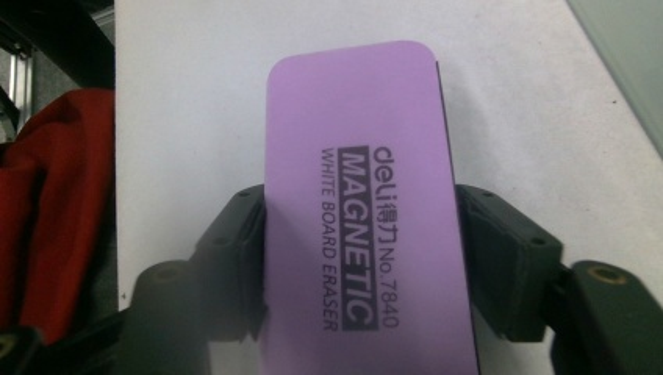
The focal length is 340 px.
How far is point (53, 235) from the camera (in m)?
0.208
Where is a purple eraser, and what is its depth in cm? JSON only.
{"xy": [366, 299], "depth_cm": 7.1}
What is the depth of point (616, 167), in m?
0.106
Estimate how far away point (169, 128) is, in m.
0.139
